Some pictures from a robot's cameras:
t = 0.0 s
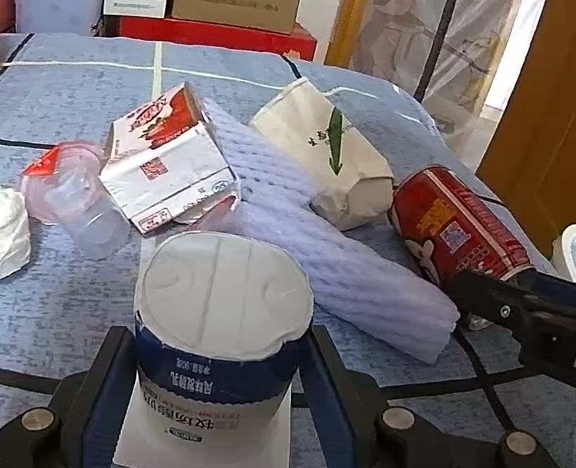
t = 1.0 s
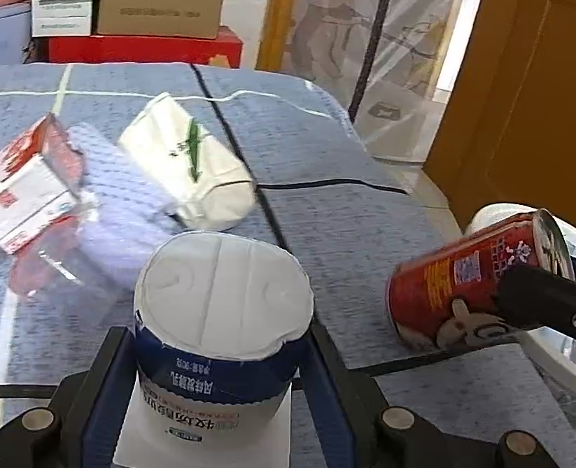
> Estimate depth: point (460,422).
roughly 18.6 cm
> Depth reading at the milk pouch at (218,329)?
roughly 10.1 cm
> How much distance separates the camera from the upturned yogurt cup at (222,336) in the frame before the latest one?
roughly 9.9 cm
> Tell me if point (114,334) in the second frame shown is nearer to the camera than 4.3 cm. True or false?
false
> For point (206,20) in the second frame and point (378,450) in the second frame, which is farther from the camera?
point (206,20) in the second frame
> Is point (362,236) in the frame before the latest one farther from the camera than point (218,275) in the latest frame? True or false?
true
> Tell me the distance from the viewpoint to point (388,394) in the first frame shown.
roughly 16.7 cm
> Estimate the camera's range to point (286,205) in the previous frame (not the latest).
roughly 20.0 cm
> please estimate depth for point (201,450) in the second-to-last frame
roughly 12.0 cm
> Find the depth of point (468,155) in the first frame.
roughly 159.1 cm
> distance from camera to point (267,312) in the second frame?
roughly 10.7 cm
